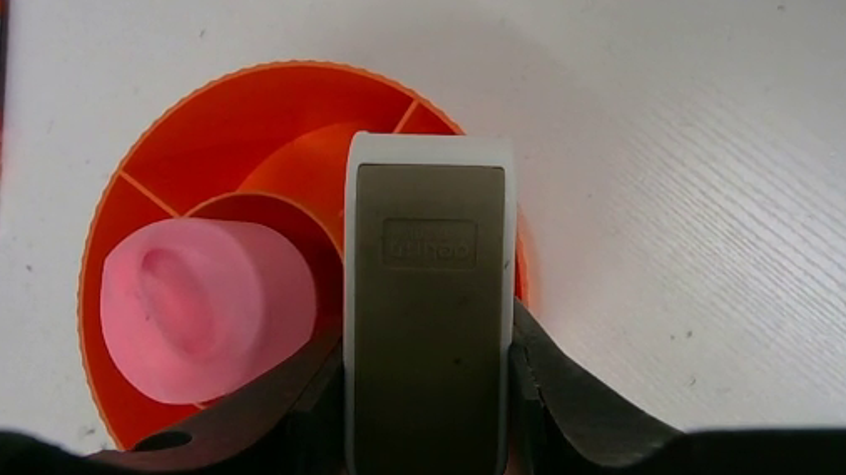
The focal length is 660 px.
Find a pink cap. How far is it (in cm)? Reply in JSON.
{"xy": [206, 298], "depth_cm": 13.9}
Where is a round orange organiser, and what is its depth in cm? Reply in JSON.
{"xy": [253, 148], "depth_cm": 25.4}
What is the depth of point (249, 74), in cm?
20.7
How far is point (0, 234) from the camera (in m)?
0.334
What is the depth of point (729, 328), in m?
0.264
